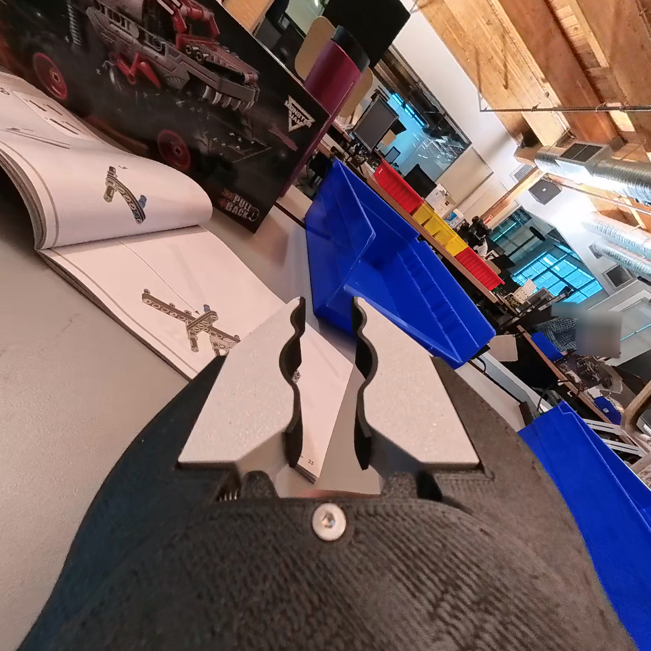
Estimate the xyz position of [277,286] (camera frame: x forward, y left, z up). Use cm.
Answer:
(28.7, 4.8, 4.0)

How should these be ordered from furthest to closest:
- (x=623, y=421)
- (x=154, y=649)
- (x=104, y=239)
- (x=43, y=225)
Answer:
(x=623, y=421), (x=104, y=239), (x=43, y=225), (x=154, y=649)

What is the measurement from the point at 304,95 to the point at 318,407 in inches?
10.52

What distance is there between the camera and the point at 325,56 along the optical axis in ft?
1.218

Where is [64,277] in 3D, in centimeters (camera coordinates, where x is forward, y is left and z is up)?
(15.2, 13.8, 2.5)

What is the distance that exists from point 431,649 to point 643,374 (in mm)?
7351

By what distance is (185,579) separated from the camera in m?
0.043

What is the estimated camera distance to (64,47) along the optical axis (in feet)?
0.734

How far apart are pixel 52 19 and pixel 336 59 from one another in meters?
0.292

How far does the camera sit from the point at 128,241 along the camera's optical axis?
189 millimetres

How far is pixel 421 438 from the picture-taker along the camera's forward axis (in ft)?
0.222

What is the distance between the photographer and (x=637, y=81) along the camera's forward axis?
10.421ft

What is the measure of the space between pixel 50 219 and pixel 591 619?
222 millimetres

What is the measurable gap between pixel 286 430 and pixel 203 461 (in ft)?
0.063

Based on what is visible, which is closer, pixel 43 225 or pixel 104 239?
pixel 43 225

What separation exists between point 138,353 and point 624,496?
42.2cm

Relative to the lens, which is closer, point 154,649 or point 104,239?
point 154,649

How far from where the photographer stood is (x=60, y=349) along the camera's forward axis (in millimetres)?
130

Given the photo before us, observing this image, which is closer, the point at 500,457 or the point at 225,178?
the point at 500,457

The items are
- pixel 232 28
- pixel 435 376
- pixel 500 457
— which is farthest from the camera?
pixel 232 28

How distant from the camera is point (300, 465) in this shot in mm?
166

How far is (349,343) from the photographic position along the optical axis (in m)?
0.307

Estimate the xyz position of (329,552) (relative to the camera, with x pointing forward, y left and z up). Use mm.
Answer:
(46, -1, -37)
